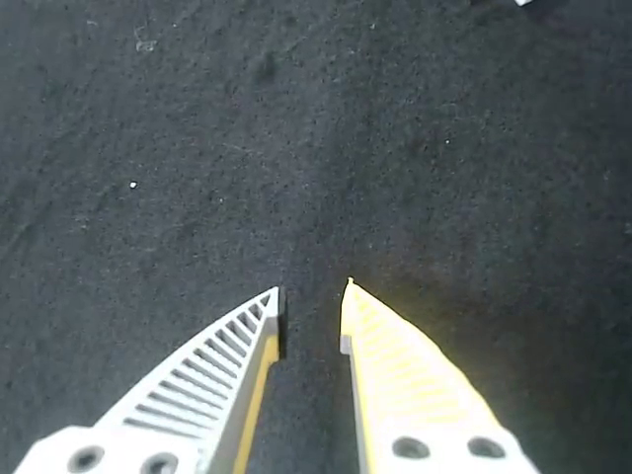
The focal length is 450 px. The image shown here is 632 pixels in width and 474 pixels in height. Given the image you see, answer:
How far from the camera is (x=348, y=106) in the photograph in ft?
0.489

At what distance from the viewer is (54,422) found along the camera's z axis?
0.521ft

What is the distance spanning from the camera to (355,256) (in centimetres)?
14.1

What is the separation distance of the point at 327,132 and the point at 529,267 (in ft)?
0.243

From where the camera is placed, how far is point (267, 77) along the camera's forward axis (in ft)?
0.518

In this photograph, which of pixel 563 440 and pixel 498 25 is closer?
pixel 563 440

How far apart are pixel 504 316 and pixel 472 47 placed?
0.083 m

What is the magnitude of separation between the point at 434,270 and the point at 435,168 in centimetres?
3.1

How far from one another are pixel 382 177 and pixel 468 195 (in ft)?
0.087

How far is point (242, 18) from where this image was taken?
164mm

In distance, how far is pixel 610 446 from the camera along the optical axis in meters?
0.118

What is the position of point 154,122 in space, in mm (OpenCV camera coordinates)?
(-56, -40, 166)

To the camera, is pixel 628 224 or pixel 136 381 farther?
pixel 136 381

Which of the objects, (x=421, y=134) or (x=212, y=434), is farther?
(x=421, y=134)

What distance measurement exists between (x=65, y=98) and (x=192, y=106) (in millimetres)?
56

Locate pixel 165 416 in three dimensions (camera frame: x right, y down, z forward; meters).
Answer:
(-0.023, 0.031, 0.075)

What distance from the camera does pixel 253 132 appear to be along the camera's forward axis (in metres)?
0.156

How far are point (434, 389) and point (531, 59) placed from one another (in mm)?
106

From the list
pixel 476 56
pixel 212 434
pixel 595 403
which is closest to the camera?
pixel 212 434

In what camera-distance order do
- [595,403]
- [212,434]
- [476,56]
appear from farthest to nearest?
[476,56], [595,403], [212,434]

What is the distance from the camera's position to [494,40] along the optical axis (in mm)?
141

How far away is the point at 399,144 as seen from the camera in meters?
0.143

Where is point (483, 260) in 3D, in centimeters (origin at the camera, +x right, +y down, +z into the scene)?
(5.2, 0.9, 13.2)
